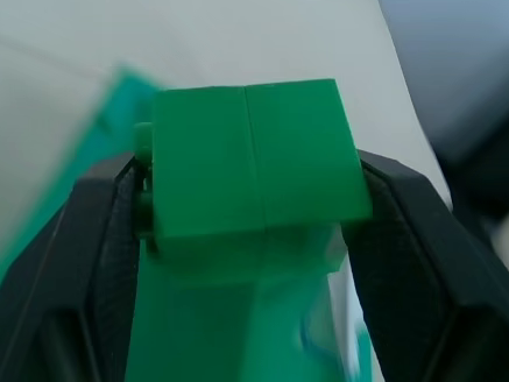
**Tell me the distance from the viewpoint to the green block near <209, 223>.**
3.2 in

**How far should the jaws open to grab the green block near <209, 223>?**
0.7 in

